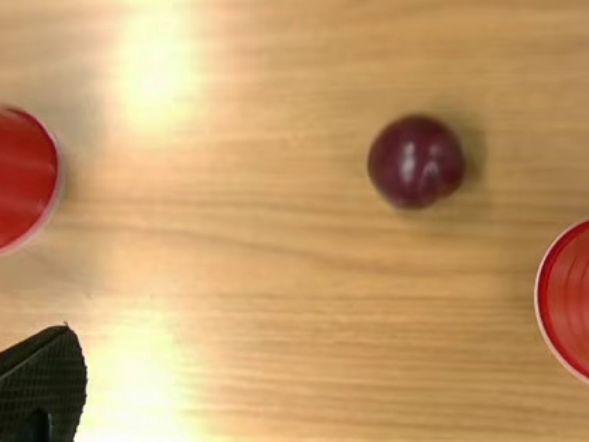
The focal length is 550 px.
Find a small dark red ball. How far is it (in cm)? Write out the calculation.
Location: (417, 161)
Endpoints: (372, 182), (458, 139)
Size in the image = √((458 − 372)² + (182 − 139)²) = 96 px
Actual size ≈ 5.0 cm
Depth = focal length × actual size / size in the image = 550 × 5.0 / 96 = 28.6 cm
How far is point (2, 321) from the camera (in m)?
0.32
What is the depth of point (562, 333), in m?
0.28
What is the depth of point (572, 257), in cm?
27.8
